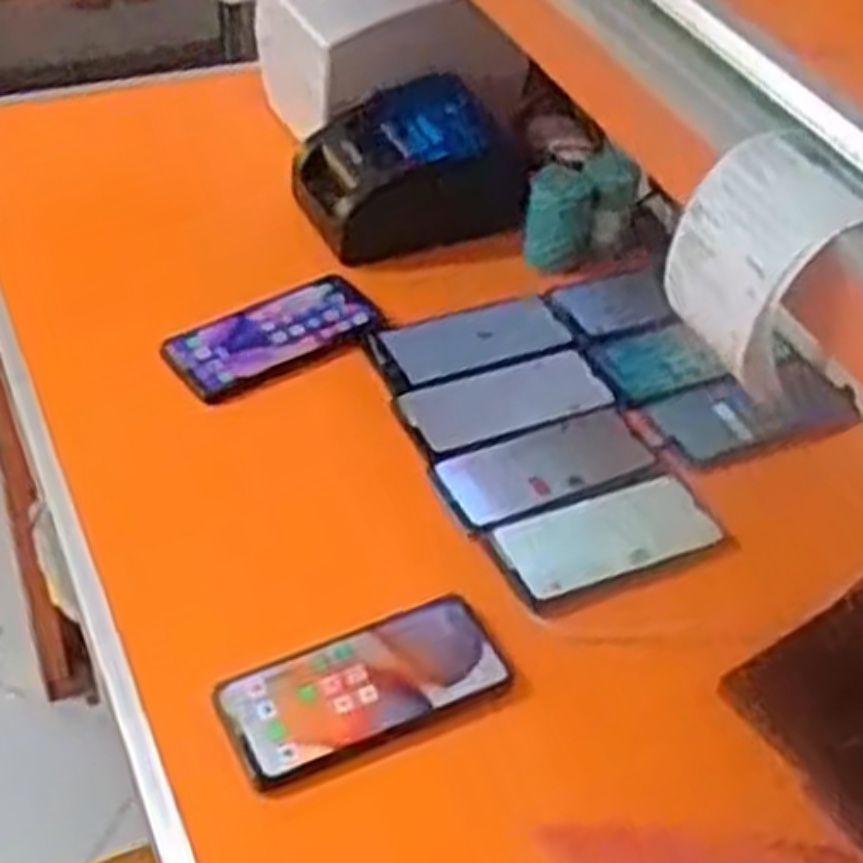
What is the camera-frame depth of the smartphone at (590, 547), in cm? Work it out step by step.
Edge pixels: (506, 572), (701, 505)
Physical size across the line of sight ≈ 14.2 cm
Size in the image = √((701 - 506)² + (572 - 505)²) = 206 px
Focal length ≈ 1360 px
Depth = focal length × physical size / size in the image = 1360 × 14.2 / 206 = 93.7 cm
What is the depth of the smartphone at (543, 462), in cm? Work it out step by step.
Edge pixels: (445, 500), (636, 437)
Physical size across the line of sight ≈ 14.7 cm
Size in the image = √((636 - 445)² + (500 - 437)²) = 201 px
Depth = focal length × physical size / size in the image = 1360 × 14.7 / 201 = 99.5 cm
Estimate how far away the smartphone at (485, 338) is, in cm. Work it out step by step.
Edge pixels: (376, 365), (560, 319)
Physical size across the line of sight ≈ 15.4 cm
Size in the image = √((560 - 376)² + (365 - 319)²) = 190 px
Depth = focal length × physical size / size in the image = 1360 × 15.4 / 190 = 110.2 cm
